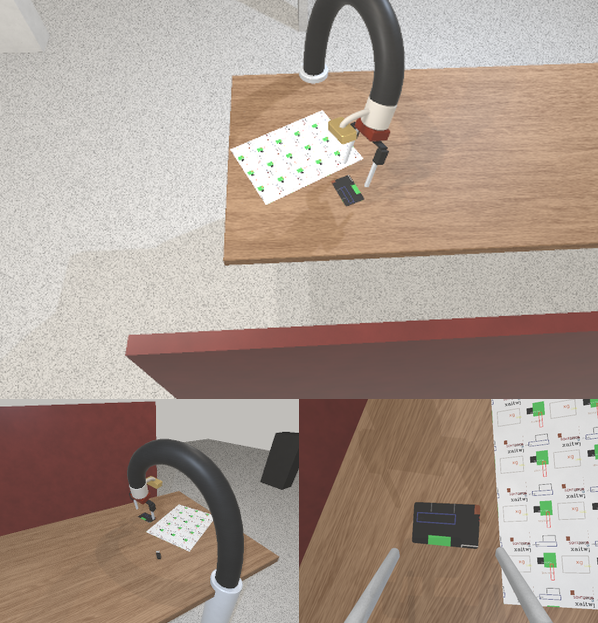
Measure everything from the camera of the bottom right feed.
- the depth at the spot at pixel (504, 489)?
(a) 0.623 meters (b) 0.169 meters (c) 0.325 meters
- (b) 0.169 meters
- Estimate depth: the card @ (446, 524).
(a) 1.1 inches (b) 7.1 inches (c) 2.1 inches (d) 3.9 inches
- (b) 7.1 inches
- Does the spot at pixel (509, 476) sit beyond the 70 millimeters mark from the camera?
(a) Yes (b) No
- (a) Yes
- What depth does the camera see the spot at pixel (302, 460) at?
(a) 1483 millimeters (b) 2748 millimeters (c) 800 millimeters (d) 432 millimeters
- (d) 432 millimeters
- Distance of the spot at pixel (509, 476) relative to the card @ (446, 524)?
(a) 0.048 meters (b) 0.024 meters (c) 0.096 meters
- (c) 0.096 meters
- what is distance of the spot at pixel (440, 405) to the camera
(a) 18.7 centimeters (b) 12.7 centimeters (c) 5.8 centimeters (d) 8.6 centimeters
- (a) 18.7 centimeters
